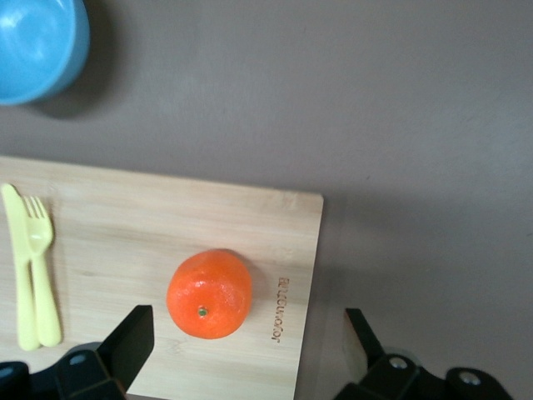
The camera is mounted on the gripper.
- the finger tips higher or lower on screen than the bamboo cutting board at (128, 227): lower
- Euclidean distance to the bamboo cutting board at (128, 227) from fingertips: 200 mm
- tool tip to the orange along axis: 99 mm
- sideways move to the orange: 38 mm left
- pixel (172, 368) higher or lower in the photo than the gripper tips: lower
